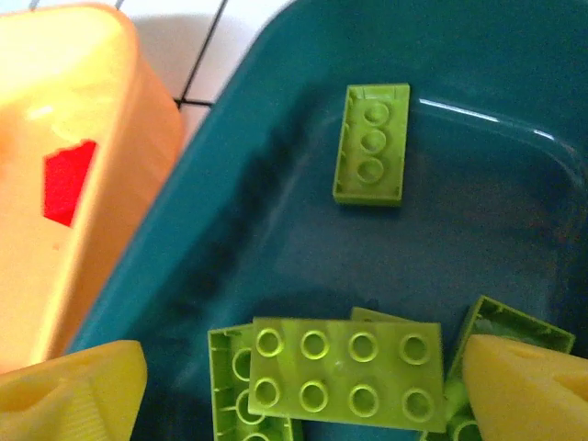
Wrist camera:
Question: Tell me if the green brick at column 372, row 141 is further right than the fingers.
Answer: Yep

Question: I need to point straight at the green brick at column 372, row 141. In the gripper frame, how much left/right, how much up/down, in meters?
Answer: Right 0.036 m, up 0.029 m

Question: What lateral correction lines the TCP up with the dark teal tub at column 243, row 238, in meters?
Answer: Left 0.027 m

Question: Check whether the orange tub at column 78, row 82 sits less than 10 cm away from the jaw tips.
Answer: Nope

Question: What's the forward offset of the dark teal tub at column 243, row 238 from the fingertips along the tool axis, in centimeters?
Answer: 9.3 cm

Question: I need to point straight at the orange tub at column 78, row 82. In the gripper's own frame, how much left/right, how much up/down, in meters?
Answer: Left 0.147 m, up 0.050 m

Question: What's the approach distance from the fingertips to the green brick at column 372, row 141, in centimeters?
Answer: 11.1 cm

